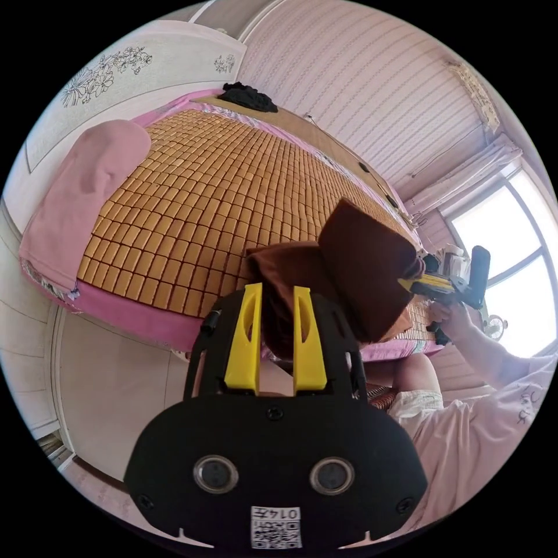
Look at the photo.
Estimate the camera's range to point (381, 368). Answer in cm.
Depth: 64.4 centimeters.
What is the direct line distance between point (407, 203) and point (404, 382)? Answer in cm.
Approximately 272.7 centimeters.
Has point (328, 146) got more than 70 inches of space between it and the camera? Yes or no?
No
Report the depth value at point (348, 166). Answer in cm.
About 105.2 centimeters.
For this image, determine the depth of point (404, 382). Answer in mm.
Maybe 465 millimeters.
